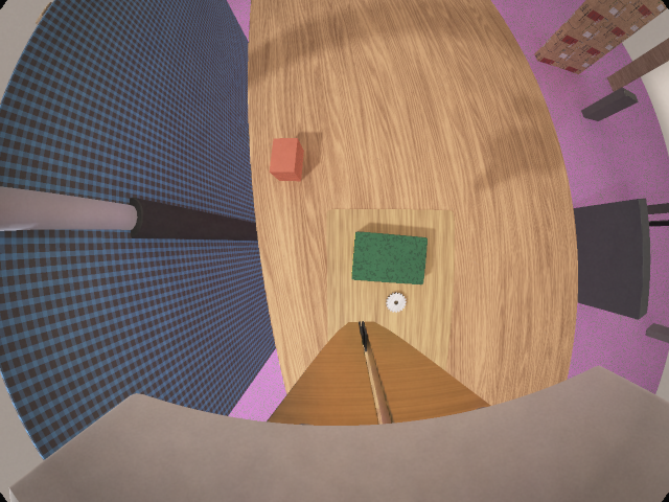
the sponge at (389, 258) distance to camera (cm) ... 38.2
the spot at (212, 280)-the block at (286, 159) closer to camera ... block at (286, 159)
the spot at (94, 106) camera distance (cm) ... 28.9
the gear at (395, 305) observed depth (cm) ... 41.2
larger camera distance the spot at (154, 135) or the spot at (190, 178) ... spot at (190, 178)
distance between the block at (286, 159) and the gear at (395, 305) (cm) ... 29.2
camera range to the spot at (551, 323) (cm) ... 40.4
